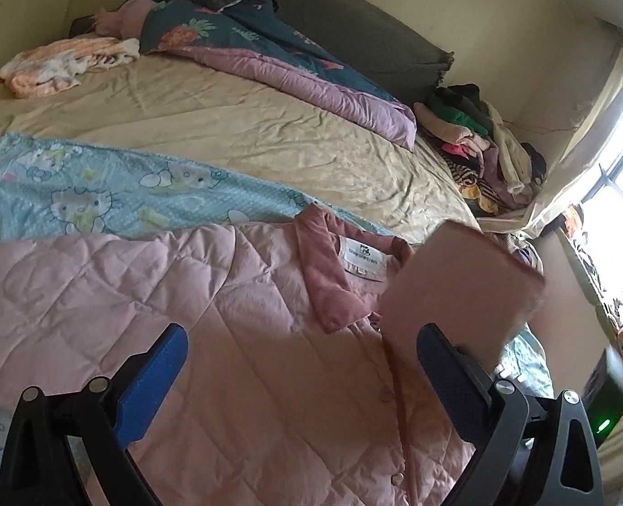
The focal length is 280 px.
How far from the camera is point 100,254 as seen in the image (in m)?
0.217

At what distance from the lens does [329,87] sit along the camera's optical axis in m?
0.926

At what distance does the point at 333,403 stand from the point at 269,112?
73.6cm

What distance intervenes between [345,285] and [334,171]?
0.368 meters

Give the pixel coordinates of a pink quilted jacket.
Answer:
(163,324)

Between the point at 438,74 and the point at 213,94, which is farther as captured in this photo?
the point at 438,74

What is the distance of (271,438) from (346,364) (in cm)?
12.3

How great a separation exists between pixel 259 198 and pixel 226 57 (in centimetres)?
71.6

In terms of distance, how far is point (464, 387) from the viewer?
2.75 inches

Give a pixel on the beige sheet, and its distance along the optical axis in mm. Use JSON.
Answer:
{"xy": [209, 111], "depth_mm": 579}

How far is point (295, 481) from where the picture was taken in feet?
0.602

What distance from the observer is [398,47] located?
53.94 inches

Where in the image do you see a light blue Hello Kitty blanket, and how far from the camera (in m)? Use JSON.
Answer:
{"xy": [72, 188], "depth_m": 0.271}

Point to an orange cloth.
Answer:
(59, 65)

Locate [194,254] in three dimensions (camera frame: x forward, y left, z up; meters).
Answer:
(0.288, 0.127, -0.002)

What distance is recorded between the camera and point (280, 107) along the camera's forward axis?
78.3 cm

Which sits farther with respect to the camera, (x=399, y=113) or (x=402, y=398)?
(x=399, y=113)

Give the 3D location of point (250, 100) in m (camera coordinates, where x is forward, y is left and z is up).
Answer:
(0.725, 0.175, 0.449)

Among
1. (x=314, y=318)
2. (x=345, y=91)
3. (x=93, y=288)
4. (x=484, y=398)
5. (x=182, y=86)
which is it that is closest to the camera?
(x=484, y=398)

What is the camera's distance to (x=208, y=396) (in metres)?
0.202

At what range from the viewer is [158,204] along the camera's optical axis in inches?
12.93
